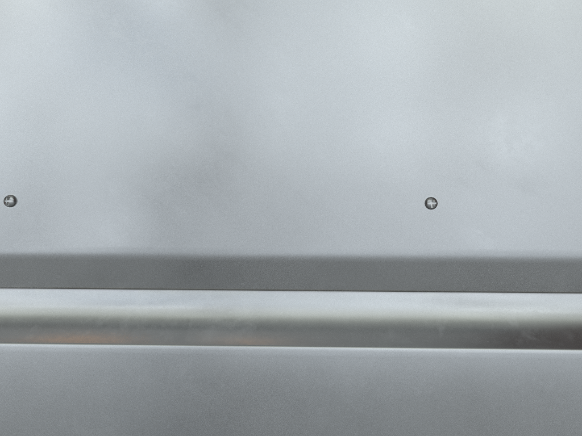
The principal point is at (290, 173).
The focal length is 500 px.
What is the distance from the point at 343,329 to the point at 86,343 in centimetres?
17

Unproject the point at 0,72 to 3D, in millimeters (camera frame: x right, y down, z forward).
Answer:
(-203, -70, 350)

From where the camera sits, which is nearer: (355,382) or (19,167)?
(355,382)

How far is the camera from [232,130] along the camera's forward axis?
0.34 meters

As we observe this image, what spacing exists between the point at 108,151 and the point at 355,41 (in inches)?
7.3

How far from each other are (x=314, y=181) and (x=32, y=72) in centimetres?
21

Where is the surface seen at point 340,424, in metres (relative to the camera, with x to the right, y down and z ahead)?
(0.03, 0.16, 0.31)

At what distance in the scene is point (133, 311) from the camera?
0.34 meters

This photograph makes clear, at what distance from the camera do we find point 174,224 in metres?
0.34

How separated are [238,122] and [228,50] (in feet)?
0.17

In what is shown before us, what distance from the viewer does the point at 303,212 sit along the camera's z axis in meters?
0.34

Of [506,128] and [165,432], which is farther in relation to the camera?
[506,128]

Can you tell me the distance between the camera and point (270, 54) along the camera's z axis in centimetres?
35

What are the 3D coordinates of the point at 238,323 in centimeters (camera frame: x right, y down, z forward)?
(-3, 10, 33)

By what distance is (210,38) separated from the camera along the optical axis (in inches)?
13.8

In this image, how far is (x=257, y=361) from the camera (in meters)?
0.32

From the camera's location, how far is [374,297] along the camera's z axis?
0.34m

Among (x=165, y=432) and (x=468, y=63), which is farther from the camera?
(x=468, y=63)

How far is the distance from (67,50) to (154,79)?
0.21 feet

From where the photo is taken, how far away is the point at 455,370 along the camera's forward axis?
1.03 feet

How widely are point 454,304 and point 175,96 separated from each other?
236 millimetres
